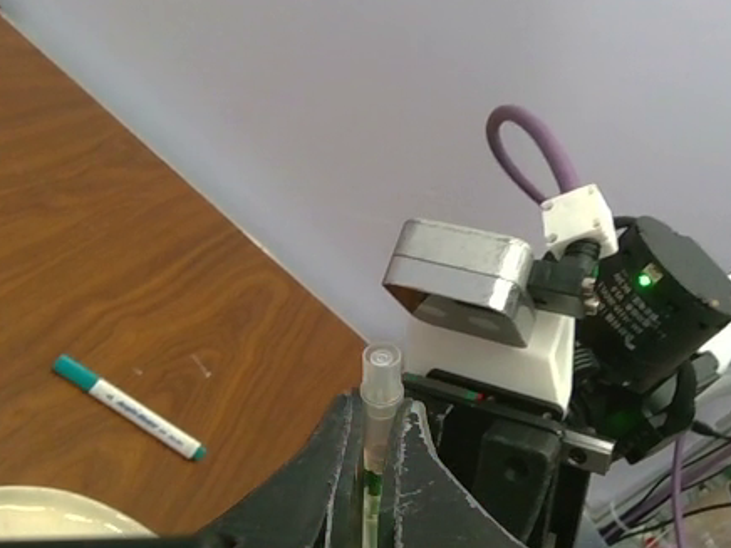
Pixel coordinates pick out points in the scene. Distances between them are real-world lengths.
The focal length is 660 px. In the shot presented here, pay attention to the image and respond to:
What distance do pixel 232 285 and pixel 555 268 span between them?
0.532 m

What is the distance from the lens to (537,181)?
0.725m

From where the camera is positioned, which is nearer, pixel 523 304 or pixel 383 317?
pixel 523 304

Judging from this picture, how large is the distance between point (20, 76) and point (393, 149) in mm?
395

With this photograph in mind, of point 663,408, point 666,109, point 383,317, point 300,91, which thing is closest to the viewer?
point 663,408

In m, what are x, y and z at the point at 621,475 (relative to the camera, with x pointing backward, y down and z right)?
(-0.815, 0.262, 0.333)

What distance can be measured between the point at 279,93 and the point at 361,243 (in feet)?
0.656

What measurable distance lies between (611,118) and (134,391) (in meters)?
0.534

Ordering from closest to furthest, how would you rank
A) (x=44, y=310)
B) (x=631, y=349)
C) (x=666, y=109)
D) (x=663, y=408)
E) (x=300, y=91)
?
(x=631, y=349)
(x=663, y=408)
(x=44, y=310)
(x=666, y=109)
(x=300, y=91)

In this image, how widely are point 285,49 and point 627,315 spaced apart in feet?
1.987

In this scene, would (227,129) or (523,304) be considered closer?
(523,304)

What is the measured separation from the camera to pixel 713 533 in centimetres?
80.9

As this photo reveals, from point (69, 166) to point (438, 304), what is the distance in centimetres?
55.4

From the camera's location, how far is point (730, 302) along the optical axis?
9.90 inches

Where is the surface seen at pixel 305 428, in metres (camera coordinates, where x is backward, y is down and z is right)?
(-0.122, 0.029, -0.011)

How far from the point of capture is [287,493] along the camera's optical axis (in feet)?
0.303

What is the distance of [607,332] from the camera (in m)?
0.258

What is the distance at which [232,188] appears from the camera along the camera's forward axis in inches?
32.80

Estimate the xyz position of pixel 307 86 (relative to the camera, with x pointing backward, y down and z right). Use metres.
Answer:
(-0.765, -0.214, -0.065)

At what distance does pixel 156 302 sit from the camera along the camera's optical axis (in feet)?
1.941

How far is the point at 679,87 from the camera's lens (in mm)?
653

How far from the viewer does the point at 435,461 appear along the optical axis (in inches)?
4.15
